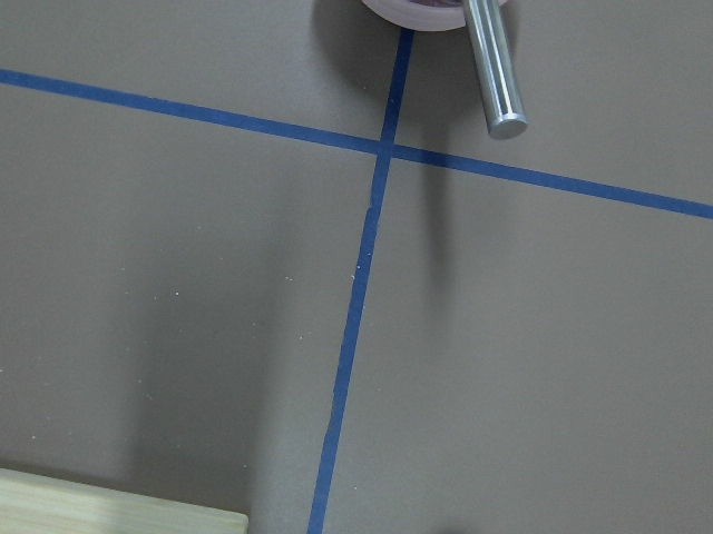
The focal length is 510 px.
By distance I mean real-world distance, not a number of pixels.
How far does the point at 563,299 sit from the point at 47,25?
0.42m

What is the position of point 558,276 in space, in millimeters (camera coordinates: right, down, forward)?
(146, 8, 375)

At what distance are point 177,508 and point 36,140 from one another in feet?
0.90

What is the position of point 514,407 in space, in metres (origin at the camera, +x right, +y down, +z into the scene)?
(0.111, 0.102, 0.367)

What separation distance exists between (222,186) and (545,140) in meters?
0.24

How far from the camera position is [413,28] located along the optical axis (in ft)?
1.18

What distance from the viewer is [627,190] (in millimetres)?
381

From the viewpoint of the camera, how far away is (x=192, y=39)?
0.37m

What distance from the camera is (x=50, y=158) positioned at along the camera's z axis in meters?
0.36

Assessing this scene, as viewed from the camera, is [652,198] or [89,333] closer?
[89,333]

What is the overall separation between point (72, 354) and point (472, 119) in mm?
329

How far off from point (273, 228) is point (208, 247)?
47 mm

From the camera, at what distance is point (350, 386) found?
0.36 m

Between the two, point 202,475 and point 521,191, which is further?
point 521,191

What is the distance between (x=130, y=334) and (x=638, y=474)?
1.225ft

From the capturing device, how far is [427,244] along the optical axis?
0.37 m

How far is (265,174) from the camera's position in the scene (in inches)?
14.55

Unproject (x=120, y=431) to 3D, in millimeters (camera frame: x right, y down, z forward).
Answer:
(-163, 114, 353)

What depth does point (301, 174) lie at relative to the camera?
0.37 m

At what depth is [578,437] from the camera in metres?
0.37
